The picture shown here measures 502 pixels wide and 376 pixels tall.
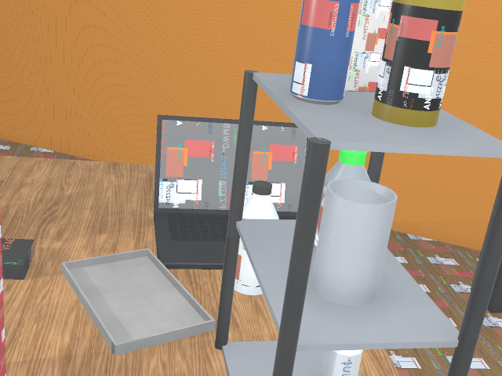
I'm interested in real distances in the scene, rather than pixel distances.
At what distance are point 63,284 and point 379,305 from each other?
53.3 centimetres

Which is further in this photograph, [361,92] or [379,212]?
[361,92]

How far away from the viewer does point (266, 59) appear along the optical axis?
2.92 m

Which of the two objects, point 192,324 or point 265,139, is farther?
point 265,139

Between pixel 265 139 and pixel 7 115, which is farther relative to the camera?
pixel 7 115

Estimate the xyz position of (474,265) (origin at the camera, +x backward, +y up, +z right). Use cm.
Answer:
(-270.9, -34.6, 99.0)

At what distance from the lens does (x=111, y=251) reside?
1.06 metres

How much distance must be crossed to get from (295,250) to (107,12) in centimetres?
290.2

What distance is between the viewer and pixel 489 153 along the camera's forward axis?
0.50m

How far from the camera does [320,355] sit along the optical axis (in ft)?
2.74

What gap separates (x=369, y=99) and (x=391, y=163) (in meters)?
2.31

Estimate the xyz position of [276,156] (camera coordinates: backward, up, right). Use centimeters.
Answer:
(-124.4, 6.5, 5.2)

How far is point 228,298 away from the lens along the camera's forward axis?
80.3 cm

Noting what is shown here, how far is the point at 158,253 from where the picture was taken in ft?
3.43

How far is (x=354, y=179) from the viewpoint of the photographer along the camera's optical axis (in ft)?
2.05

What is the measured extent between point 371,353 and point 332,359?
0.14 meters

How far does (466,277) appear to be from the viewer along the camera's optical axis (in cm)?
259.3
